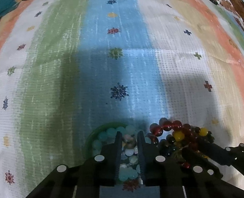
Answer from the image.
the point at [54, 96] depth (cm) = 14.5
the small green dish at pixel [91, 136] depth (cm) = 13.5
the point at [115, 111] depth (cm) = 14.7
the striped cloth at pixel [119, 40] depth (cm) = 18.0
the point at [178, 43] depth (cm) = 18.7
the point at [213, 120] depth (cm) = 14.8
